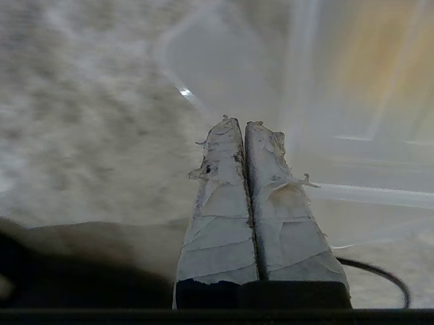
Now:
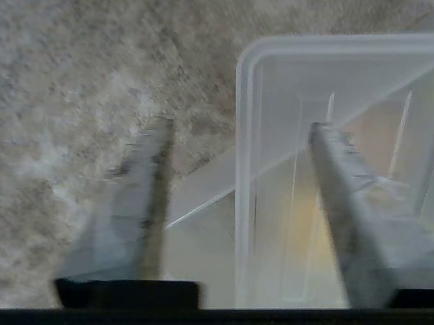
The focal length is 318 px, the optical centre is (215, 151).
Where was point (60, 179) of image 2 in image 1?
[54, 7]
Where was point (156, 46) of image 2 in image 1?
out of view
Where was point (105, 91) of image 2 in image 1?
out of view
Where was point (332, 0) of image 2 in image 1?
out of view
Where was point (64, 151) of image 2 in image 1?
out of view
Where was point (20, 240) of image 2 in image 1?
[21, 88]
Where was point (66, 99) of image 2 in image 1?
out of view
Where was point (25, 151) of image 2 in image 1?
out of view
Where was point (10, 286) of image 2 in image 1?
[21, 142]
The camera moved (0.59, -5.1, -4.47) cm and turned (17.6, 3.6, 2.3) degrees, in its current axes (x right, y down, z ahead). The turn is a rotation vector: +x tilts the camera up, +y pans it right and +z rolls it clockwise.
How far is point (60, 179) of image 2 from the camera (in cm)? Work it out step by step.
In image 1: (54, 7)
Lens distortion: small
Without the rotation = (54, 7) rotated by (-17.6, -3.6, -2.3) degrees = (39, 117)
Disparity in y = 117 - 179 = -62 px
Pixels from centre = 117 - 151 = -34 px
Depth = (focal length × move down - pixels from centre × move ahead) / disparity = (318 × (-5.1) - (-34) × (-4.47)) / (-62) = (-1621.8 - 151.98) / (-62) = -1773.78 / (-62) = 28.6 cm
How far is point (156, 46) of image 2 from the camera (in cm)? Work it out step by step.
In image 1: out of view, so can't triangulate
Estimated depth ≈ 22.5 cm
